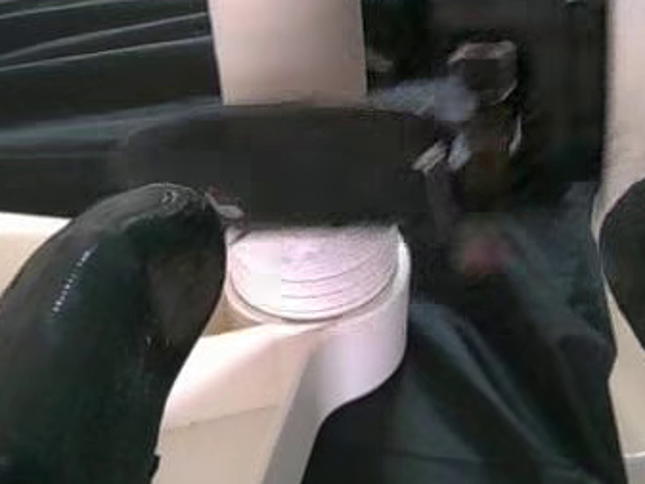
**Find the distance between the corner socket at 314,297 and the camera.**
242 millimeters

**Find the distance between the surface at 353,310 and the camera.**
250 millimeters

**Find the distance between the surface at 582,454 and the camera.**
266 millimeters

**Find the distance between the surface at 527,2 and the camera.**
151 millimeters

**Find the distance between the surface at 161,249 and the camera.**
84 millimeters

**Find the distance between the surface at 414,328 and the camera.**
306 millimeters

